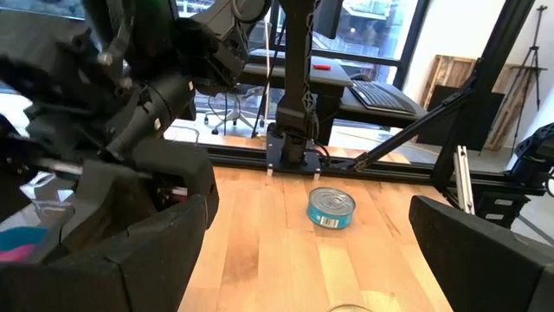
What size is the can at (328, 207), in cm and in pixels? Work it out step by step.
Physical span ≈ 8.1 cm
Edges: (308, 202), (353, 213)
Span in the image = √((353 - 308)² + (213 - 202)²) = 46 px
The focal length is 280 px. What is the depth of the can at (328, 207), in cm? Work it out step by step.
Depth = focal length × physical span / span in the image = 280 × 8.1 / 46 = 49.3 cm
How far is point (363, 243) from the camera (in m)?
0.478
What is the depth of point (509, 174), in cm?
75.0
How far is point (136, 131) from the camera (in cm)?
18.8
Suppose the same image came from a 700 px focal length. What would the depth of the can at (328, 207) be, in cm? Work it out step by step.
Depth = focal length × physical span / span in the image = 700 × 8.1 / 46 = 123.3 cm
